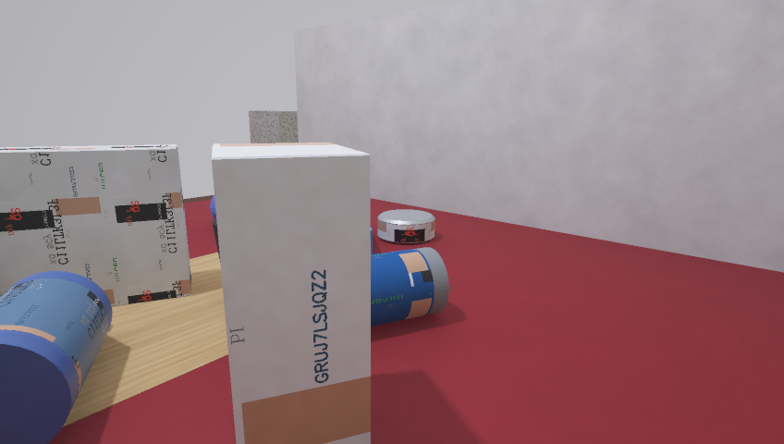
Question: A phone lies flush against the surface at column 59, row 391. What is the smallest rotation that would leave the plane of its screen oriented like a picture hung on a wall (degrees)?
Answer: 0 degrees

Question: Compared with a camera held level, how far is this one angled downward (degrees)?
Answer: 14 degrees

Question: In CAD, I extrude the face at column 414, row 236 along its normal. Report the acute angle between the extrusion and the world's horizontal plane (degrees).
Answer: 0 degrees

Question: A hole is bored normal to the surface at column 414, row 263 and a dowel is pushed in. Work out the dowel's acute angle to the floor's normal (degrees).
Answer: 33 degrees

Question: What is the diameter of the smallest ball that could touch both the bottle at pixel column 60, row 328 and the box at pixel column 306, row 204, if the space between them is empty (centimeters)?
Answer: 8.1 centimetres

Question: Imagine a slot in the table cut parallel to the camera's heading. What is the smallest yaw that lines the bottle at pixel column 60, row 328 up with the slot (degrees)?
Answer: 22 degrees

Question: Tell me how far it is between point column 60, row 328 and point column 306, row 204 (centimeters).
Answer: 18.0 centimetres

